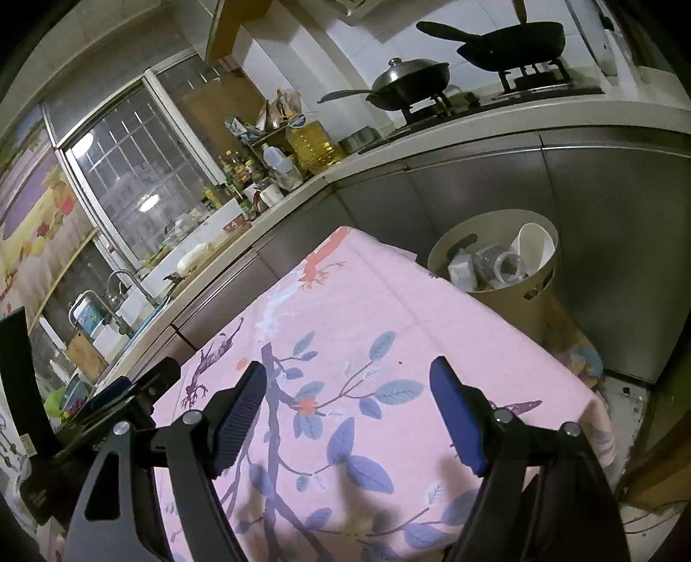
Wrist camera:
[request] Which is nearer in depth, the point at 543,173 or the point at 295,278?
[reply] Pretty sure it's the point at 543,173.
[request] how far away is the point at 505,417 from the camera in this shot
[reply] I'd say 6.8 cm.
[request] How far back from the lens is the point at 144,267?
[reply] Roughly 105.6 cm from the viewpoint.
